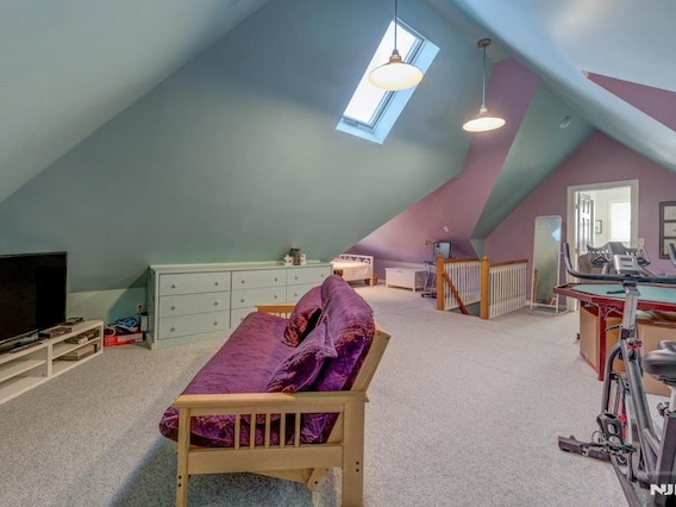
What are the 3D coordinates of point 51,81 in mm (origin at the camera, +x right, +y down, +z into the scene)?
(-1293, -778, 1451)

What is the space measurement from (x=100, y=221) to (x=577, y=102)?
17.6 ft

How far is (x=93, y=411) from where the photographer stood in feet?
7.10

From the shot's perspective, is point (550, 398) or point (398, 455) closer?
point (398, 455)

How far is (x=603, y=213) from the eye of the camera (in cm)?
714

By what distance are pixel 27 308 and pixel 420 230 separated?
6370 mm

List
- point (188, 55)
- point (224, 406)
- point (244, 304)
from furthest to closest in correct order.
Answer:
point (244, 304)
point (188, 55)
point (224, 406)

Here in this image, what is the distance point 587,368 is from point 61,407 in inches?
170

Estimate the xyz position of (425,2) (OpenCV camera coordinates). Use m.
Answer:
(0.81, -2.32, 2.93)

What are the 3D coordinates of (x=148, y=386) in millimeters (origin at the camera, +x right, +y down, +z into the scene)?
(-1515, 1063, 2556)

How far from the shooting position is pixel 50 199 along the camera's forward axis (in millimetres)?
2596

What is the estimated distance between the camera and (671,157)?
11.1 ft

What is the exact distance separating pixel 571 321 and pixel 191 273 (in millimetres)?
5229

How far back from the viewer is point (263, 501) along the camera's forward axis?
145 cm

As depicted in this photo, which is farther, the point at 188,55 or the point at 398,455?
the point at 188,55

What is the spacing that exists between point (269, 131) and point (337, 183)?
48.4 inches

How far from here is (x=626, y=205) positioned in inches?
274

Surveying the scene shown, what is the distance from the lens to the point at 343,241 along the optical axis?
5355mm

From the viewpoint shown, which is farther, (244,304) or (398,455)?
(244,304)

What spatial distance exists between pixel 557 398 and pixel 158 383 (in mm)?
3144

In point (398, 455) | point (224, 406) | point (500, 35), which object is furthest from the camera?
point (500, 35)

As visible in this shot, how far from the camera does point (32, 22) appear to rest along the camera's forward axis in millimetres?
1060

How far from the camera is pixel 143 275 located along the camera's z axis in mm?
3752
